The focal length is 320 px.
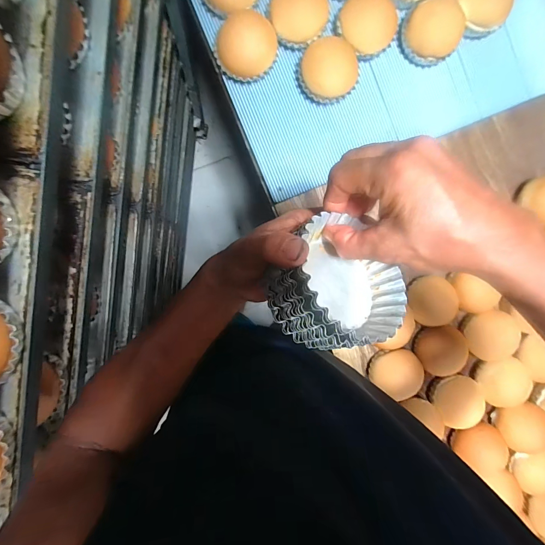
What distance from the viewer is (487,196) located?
19.6 centimetres

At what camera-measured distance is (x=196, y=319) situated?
30.9 centimetres

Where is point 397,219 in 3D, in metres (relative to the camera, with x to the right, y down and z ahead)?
(0.081, -0.034, 0.203)

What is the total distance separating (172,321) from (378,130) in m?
0.471

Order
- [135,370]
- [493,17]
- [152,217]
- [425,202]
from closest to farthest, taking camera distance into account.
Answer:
1. [425,202]
2. [135,370]
3. [493,17]
4. [152,217]

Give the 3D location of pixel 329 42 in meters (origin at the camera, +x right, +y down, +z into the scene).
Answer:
(0.088, -0.358, 0.490)

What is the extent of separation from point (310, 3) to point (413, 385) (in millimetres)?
642

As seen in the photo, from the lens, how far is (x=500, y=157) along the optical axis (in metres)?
0.600

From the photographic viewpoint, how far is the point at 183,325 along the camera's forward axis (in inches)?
11.91

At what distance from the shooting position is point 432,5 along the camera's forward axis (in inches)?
19.32

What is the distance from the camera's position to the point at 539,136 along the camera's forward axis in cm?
60.1

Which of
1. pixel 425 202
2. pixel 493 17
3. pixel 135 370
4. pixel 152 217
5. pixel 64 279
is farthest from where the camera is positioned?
pixel 152 217

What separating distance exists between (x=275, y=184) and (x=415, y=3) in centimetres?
36.9

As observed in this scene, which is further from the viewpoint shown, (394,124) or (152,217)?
(152,217)

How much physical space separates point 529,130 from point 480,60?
0.170 m

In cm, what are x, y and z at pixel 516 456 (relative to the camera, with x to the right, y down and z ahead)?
(46.7, 35.2, 60.2)

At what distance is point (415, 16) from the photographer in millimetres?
501

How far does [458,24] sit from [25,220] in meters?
0.660

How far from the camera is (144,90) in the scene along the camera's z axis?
57.0cm

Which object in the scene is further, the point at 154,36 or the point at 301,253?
the point at 154,36

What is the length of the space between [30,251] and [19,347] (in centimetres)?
8.9

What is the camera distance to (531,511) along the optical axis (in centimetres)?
59.5

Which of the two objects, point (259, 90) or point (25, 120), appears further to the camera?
point (259, 90)
